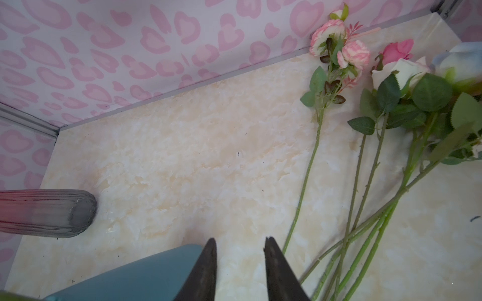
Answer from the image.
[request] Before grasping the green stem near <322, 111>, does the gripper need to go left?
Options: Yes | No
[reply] No
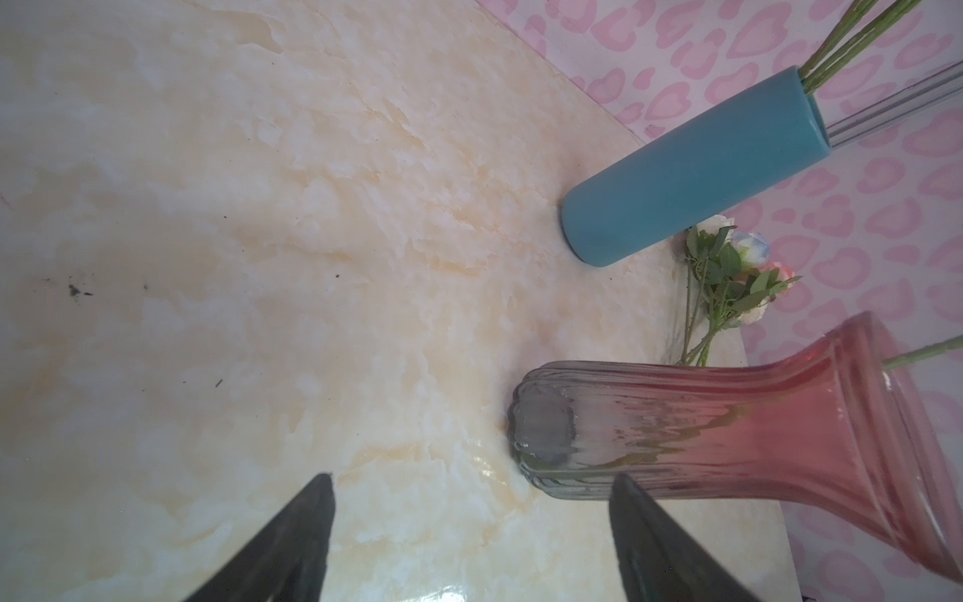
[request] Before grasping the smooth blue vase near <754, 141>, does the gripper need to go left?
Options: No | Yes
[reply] No
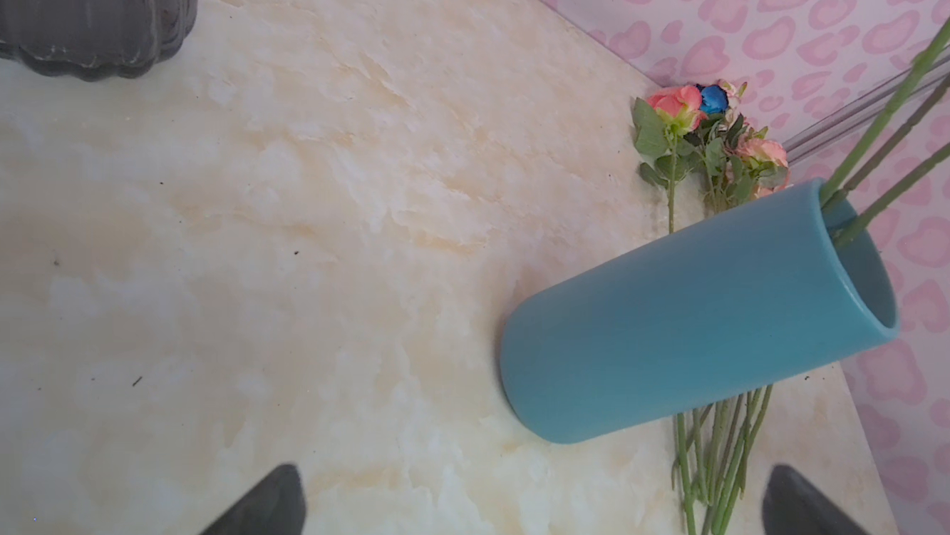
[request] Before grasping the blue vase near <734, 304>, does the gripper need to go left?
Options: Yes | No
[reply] No
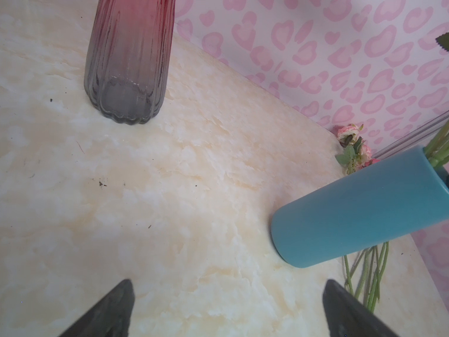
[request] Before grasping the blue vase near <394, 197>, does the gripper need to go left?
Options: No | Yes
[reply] No
